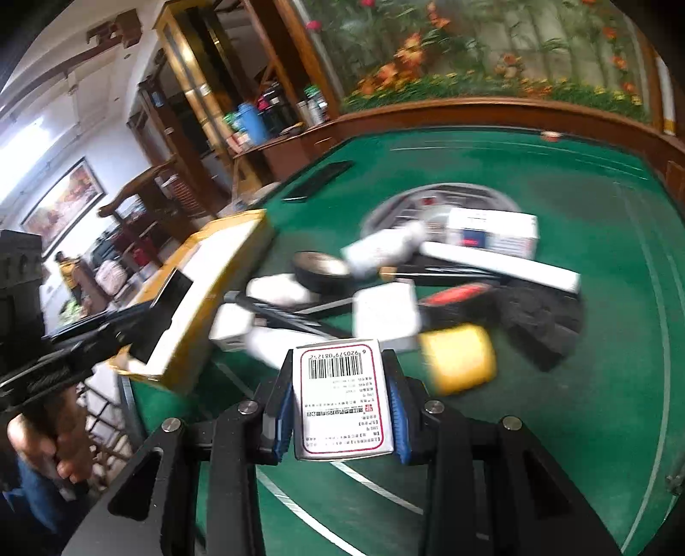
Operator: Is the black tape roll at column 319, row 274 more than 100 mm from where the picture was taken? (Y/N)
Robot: Y
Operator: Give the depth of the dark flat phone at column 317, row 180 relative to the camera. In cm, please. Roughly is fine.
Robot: It's about 50 cm away.
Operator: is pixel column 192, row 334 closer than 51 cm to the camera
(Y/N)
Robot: Y
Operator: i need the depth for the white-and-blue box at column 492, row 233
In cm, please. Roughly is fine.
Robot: Close to 19 cm.
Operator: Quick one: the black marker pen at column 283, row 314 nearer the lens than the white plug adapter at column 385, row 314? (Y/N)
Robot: N
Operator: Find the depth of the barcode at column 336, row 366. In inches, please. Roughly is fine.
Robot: It's 4 in away.
